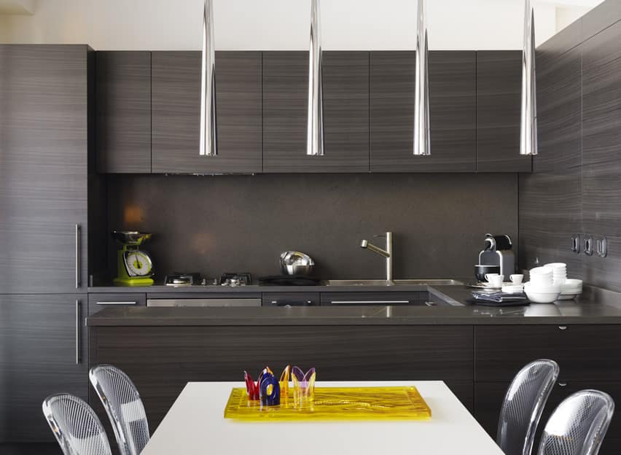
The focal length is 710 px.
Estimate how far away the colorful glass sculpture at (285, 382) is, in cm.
238.7
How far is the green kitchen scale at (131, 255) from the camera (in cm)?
506.6
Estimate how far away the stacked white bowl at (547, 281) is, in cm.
362.7
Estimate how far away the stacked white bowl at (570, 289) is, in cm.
390.0
